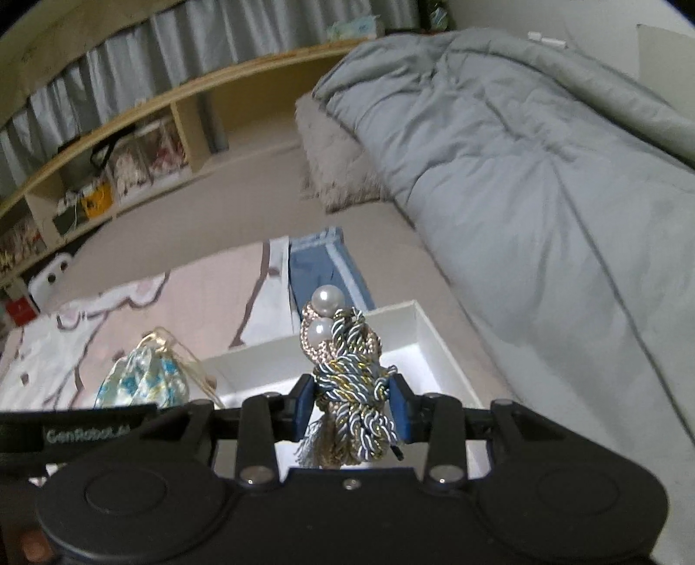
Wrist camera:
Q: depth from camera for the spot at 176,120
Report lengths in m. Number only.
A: 0.72
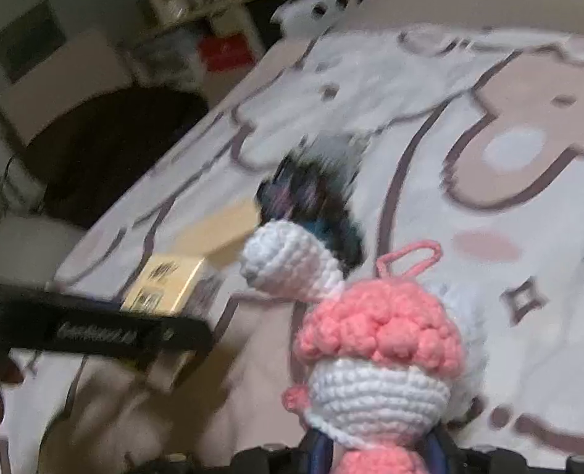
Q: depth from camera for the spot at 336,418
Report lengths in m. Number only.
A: 0.11
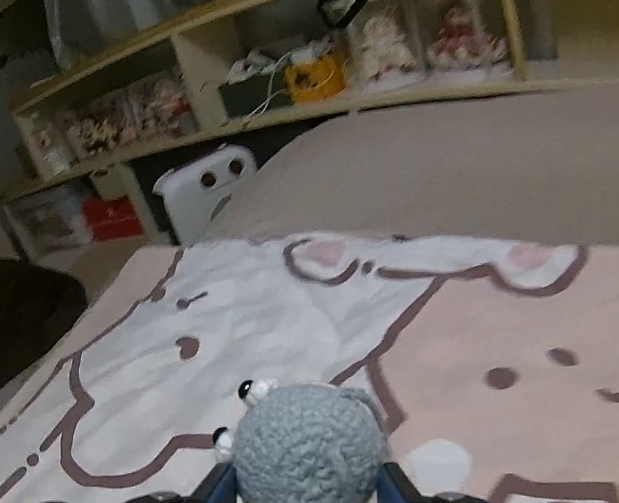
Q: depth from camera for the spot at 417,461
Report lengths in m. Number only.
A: 0.29
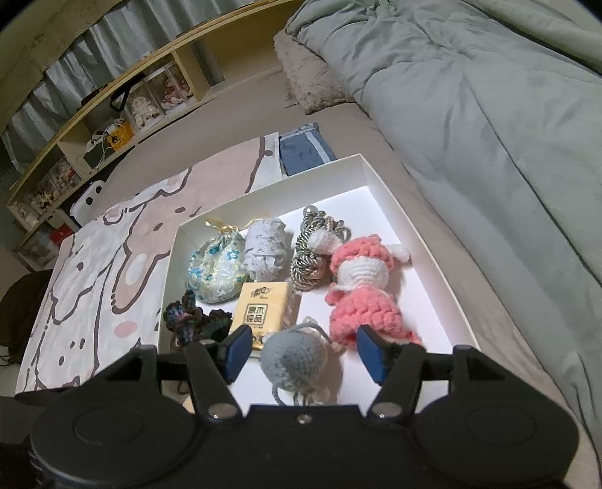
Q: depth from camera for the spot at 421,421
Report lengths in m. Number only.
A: 0.05
